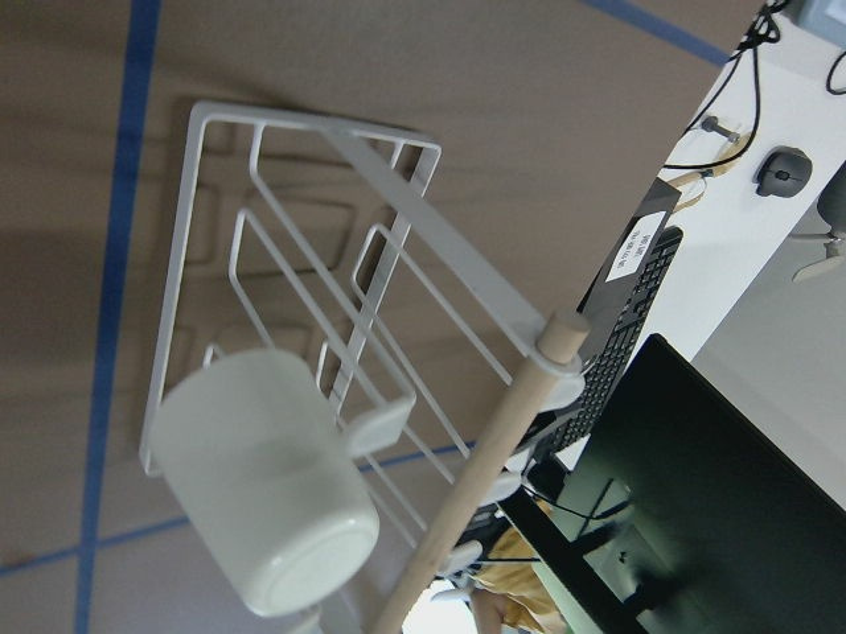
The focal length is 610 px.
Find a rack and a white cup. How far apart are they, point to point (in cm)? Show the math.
Rack: pixel (456, 270), depth ≈ 22.6 cm
White cup: pixel (257, 484), depth ≈ 22.0 cm
Offset in the image plane ≈ 10.6 cm
Depth offset = 22.6 - 22.0 = 0.6 cm
Straight-line distance = √(offset in the image plane² + depth offset²) = √(10.6² + 0.6²) = 10.6 cm
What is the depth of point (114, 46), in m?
0.231
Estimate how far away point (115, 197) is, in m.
0.268
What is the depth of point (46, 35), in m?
0.217
